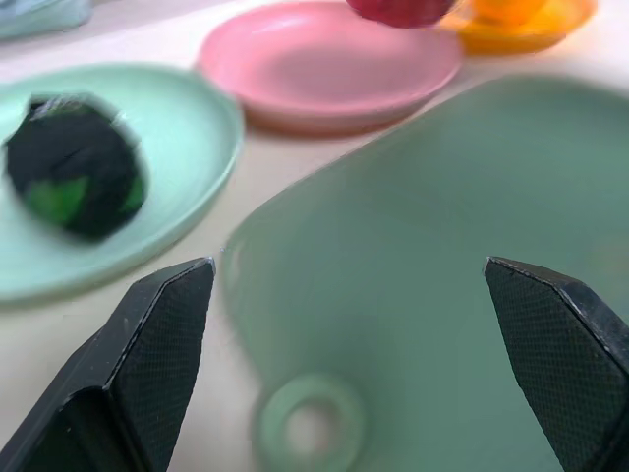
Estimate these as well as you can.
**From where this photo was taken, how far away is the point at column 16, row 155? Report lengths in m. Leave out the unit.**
0.164

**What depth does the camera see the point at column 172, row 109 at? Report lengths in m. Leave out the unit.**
0.265

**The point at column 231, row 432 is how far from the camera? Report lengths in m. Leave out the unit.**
0.134

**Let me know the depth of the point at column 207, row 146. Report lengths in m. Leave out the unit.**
0.237

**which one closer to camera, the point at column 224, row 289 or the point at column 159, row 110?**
point at column 224, row 289

